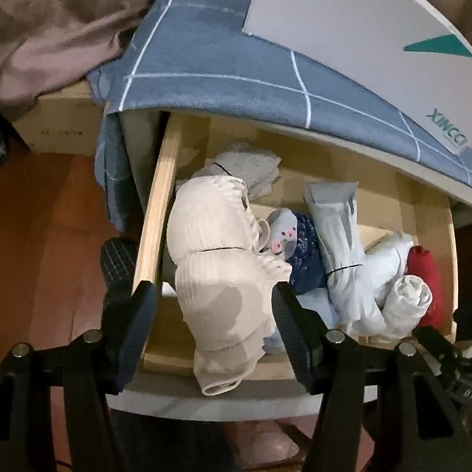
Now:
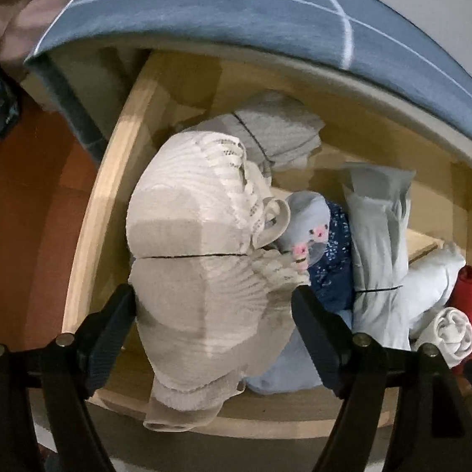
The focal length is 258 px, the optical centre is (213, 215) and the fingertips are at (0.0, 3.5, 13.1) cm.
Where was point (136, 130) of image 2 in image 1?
[173, 168]
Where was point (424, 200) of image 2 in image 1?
[370, 201]
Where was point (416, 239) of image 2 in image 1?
[370, 233]
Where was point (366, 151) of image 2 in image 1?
[317, 171]
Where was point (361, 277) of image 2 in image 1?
[328, 261]
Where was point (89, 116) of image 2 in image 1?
[128, 158]
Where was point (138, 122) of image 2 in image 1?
[173, 162]
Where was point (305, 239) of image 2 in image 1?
[279, 238]
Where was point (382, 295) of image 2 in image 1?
[347, 271]
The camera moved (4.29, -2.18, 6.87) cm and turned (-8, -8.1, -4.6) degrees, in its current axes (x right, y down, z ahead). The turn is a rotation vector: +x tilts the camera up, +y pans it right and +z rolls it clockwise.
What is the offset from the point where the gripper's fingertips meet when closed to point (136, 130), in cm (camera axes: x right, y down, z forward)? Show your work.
Same point in image 1: (173, 168)
Lens distortion: small
Without the rotation = (173, 168) rotated by (8, 8.1, 4.6) degrees = (214, 129)
Parallax in x = 214 - 136 = 78 px
Pixels from centre = 214 - 213 = 1 px
Depth = (focal length * move right - pixels from centre * move ahead) / parallax = (258 * 4.29 - 1 * 6.87) / 78 = (1106.82 - 6.87) / 78 = 1099.95 / 78 = 14.1 cm
Right of the camera: about -4.5 cm
Down from the camera: about -5.0 cm
Offset = (right, down, depth) - fingertips = (-4.5, -5.0, 14.1) - (0.0, 3.5, 13.1) = (-4.5, -8.5, 1.0) cm
If I closed now, would that point be between the fingertips? no
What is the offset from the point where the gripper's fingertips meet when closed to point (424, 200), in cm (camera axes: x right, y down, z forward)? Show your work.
Same point in image 1: (370, 201)
Lens distortion: too large to triangulate
Estimated depth: about 21.3 cm
Right of the camera: about 23.3 cm
Down from the camera: about -1.7 cm
Offset = (right, down, depth) - fingertips = (23.3, -1.7, 21.3) - (0.0, 3.5, 13.1) = (23.3, -5.2, 8.2) cm
If I closed now, would that point be between the fingertips? no
